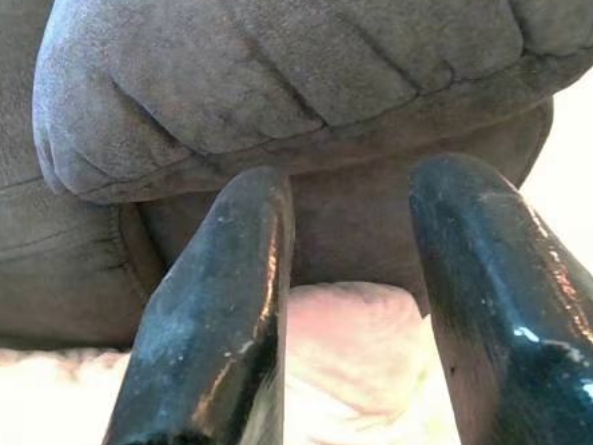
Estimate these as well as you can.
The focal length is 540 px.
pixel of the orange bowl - Not in frame.
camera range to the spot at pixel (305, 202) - 31 cm.
